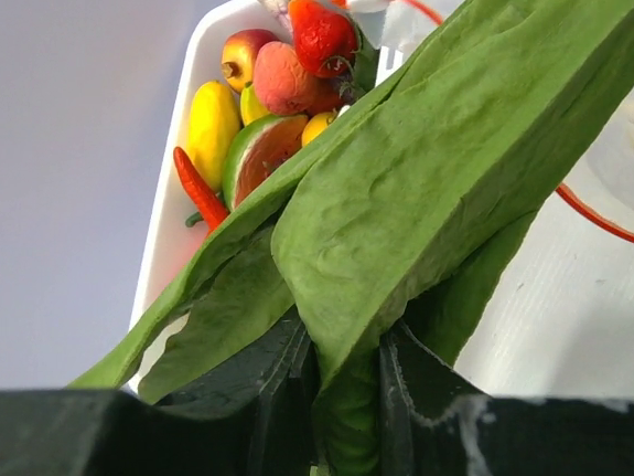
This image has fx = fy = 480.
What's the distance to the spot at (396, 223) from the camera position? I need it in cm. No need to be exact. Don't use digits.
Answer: Ten centimetres.
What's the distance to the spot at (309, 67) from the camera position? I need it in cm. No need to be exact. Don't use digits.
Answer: Forty-four centimetres.
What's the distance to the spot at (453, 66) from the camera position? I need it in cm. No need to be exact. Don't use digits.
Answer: Ten centimetres.
